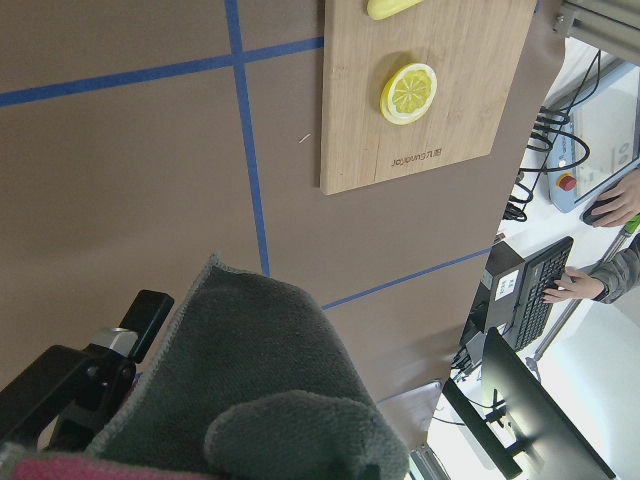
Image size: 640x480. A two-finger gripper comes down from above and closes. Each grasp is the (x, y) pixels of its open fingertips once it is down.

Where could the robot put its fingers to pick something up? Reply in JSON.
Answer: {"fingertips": [[377, 123], [429, 54]]}

